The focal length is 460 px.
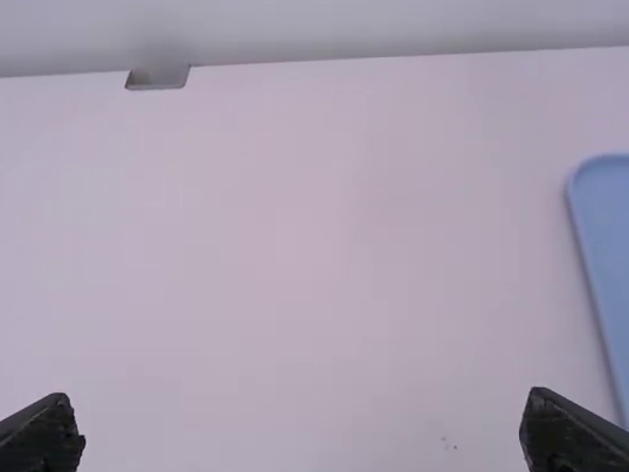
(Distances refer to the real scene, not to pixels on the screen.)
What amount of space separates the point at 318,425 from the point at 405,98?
28.7cm

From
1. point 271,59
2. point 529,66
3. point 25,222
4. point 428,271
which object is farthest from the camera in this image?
point 271,59

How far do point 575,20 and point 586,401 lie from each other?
1.122 feet

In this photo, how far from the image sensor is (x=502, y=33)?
44.3cm

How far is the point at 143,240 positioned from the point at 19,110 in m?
0.233

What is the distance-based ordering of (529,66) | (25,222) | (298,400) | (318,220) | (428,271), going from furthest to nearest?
1. (529,66)
2. (25,222)
3. (318,220)
4. (428,271)
5. (298,400)

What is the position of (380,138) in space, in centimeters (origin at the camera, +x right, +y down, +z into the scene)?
(5.5, -8.2, 39.3)

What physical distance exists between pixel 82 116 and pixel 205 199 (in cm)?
17.8

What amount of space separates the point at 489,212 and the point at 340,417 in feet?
0.605

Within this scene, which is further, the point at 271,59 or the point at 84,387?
the point at 271,59

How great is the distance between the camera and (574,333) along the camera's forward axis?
29.3 cm

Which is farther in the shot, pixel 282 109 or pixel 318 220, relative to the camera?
pixel 282 109

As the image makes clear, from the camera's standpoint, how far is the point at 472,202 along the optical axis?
35.1 centimetres

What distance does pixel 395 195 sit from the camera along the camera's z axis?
14.18 inches

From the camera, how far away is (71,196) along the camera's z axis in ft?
1.277

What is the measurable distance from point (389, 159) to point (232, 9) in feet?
0.703

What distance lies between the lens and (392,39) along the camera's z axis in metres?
0.454

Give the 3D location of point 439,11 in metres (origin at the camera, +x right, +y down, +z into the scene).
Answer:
(0.114, -0.206, 0.428)

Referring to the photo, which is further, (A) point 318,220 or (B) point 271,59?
(B) point 271,59

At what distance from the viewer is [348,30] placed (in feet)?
1.472

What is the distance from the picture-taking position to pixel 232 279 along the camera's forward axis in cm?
33.3

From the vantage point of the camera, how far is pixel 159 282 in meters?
0.337

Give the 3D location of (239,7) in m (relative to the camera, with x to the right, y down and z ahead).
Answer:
(-0.071, -0.215, 0.434)
